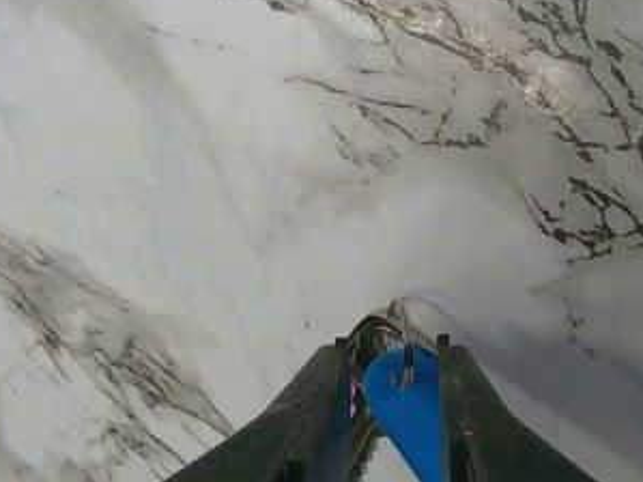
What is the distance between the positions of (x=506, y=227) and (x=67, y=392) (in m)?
0.155

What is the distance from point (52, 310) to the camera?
23.9 centimetres

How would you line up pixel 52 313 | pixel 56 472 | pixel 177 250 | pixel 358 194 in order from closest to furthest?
pixel 358 194 → pixel 177 250 → pixel 52 313 → pixel 56 472

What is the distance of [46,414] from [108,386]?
0.120ft

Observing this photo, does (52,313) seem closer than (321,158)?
No

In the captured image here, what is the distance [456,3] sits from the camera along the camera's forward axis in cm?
13.6

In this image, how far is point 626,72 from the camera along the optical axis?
0.123m

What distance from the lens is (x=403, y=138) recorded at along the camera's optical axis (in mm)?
151

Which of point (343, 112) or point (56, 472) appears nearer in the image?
point (343, 112)

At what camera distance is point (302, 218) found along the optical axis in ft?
0.565

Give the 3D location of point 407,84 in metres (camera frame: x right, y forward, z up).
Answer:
(0.015, 0.146, 0.027)

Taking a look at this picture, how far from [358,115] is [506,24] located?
0.034m

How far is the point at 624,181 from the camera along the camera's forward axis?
0.129 metres

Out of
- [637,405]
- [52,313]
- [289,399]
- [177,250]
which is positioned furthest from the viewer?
[52,313]

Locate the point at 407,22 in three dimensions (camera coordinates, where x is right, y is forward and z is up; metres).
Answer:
(0.015, 0.142, 0.037)

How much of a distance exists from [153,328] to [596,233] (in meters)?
0.120

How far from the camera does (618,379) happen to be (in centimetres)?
14.1

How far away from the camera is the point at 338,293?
17.4 cm

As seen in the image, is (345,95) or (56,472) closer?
(345,95)

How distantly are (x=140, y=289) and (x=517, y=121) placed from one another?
111 mm

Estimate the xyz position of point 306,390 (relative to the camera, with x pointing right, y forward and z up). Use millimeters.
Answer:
(-2, 124, -22)

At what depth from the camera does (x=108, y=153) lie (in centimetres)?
20.1

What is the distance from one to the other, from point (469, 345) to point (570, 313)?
0.023 metres
